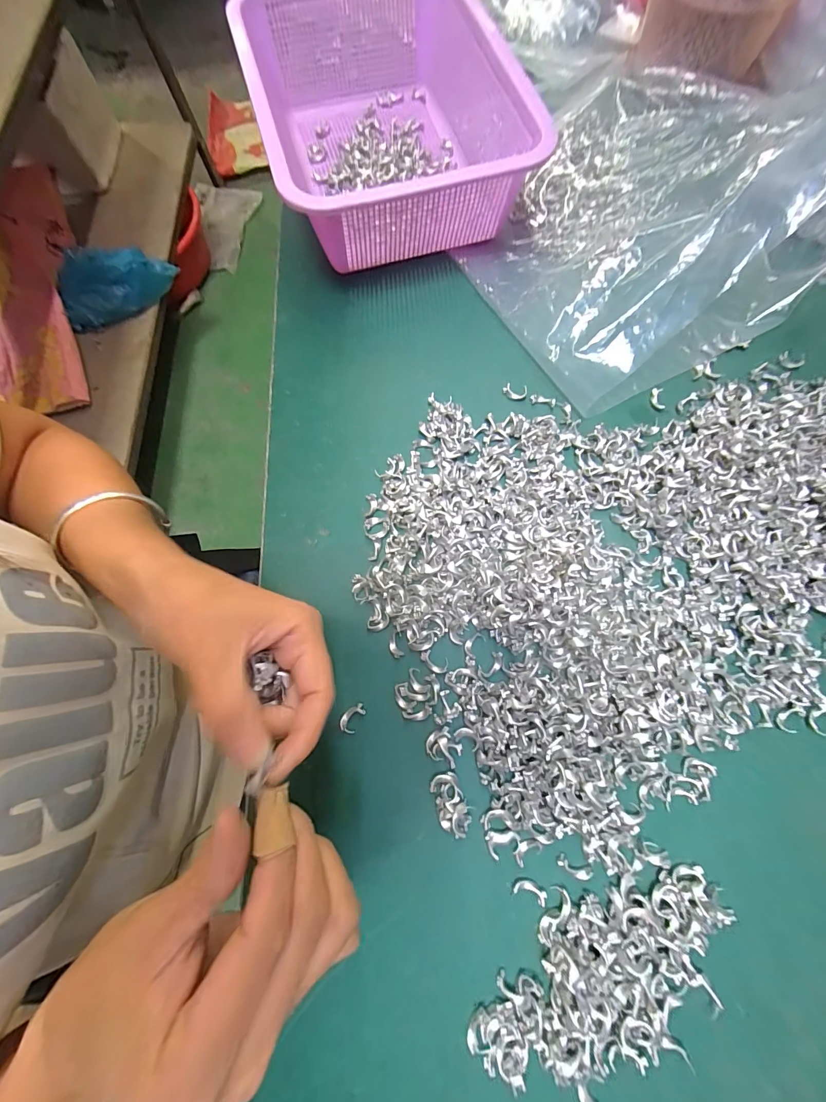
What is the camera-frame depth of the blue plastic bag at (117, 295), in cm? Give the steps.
Opposite edges: (57, 282), (173, 282)
Actual size across the line of sight ≈ 29.5 cm
Size in the image = 173 - 57 = 116 px
Focal length ≈ 390 px
Depth = focal length · actual size / size in the image = 390 · 29.5 / 116 = 99.2 cm
